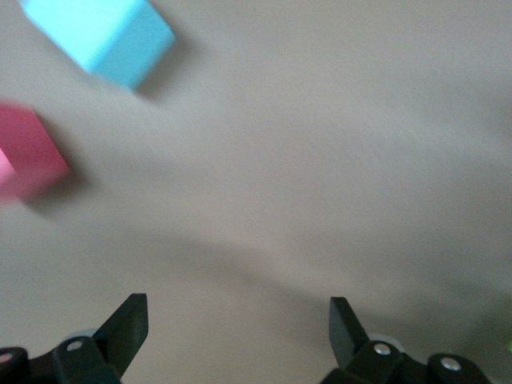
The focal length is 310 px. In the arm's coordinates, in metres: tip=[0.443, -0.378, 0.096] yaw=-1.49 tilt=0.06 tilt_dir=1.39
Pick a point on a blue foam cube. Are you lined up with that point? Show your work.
Blue foam cube: at (116, 39)
Going straight down, the gripper lands at: (254, 258)
Error right in the picture ~ -0.084 m
Error up in the picture ~ 0.164 m
Picture right, in the arm's axes = (cos(yaw), sin(yaw)) = (cos(-1.49), sin(-1.49)) = (0.081, -0.997)
Picture up, in the arm's axes = (-sin(yaw), cos(yaw)) = (0.997, 0.081)
Move = error right * picture right + error up * picture up = -0.084 * (0.081, -0.997) + 0.164 * (0.997, 0.081) = (0.157, 0.097) m
Target = tip + move = (0.443, -0.378) + (0.157, 0.097) = (0.600, -0.281) m
Distance to move = sqrt(0.157**2 + 0.097**2) = 0.185 m
Lined up (within 0.02 m)? 0.185 >= 0.02, so no
